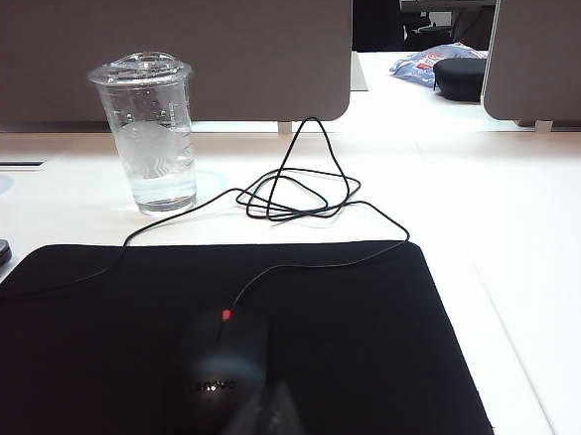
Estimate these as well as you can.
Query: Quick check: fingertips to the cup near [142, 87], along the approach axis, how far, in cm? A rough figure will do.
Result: The cup near [142, 87] is 35 cm ahead.
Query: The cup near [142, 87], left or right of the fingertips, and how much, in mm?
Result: Something like 153 mm to the left.
